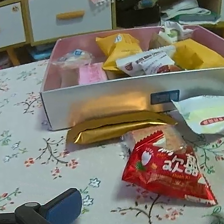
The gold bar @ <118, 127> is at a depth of 22 cm.
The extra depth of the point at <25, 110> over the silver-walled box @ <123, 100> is 5 cm.
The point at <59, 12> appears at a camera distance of 96 cm.
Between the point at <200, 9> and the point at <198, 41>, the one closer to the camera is the point at <198, 41>.
